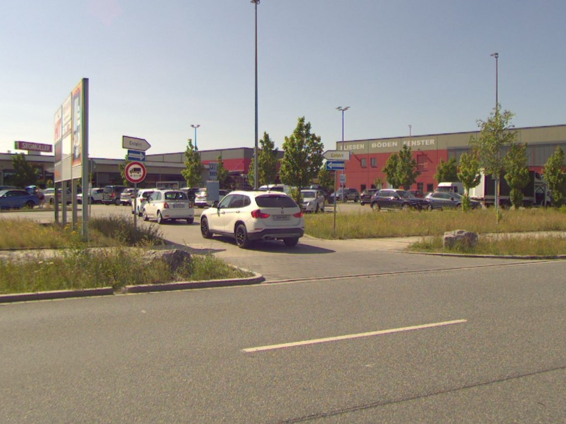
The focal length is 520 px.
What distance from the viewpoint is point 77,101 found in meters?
14.4

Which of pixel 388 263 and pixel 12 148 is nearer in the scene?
pixel 388 263

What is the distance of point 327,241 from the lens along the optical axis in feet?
50.4

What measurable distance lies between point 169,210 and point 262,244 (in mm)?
9370

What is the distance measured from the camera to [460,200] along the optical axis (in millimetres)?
33872

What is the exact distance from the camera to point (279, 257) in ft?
39.5

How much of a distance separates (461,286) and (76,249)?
6670 mm

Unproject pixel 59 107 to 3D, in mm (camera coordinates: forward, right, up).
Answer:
(18822, -8441, 3789)

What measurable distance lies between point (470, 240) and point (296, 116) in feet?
42.9

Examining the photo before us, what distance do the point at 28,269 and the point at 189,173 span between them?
128ft

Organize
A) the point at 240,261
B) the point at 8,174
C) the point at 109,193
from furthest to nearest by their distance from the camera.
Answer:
the point at 8,174 > the point at 109,193 > the point at 240,261

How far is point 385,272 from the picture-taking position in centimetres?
1029

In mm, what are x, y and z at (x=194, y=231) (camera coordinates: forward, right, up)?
(17719, -3057, -642)

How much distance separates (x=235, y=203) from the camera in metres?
15.2

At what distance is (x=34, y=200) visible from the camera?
36.1 metres

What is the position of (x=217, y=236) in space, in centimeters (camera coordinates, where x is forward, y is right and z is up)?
(1641, -210, -74)

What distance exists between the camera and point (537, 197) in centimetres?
4483

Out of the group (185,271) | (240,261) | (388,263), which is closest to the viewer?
(185,271)

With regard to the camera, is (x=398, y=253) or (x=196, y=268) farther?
(x=398, y=253)

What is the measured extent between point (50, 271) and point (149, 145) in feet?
23.4

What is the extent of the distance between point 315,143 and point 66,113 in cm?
1280

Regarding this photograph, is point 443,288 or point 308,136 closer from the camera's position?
point 443,288

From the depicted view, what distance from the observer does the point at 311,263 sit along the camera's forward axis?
1138 cm
